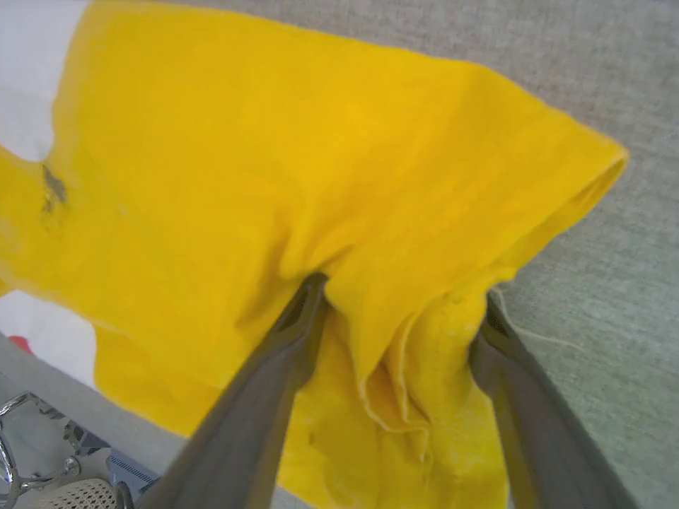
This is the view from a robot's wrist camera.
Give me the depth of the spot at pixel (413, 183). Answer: 0.083 m
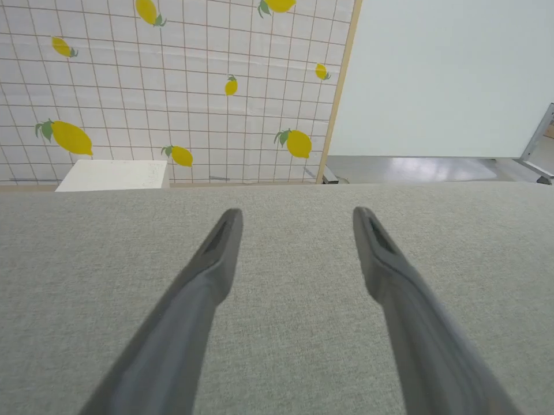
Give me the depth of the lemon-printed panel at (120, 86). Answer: 0.659 m
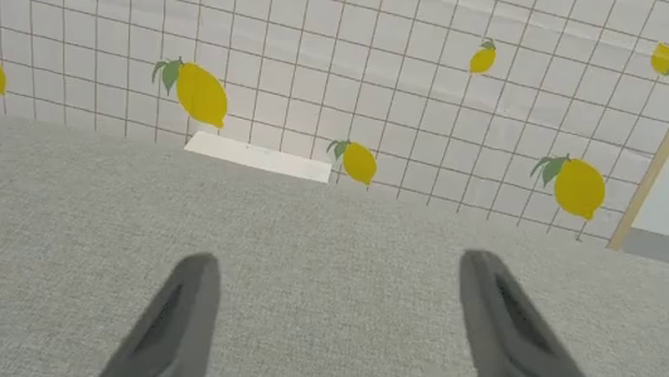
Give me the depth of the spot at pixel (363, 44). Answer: 0.892 m
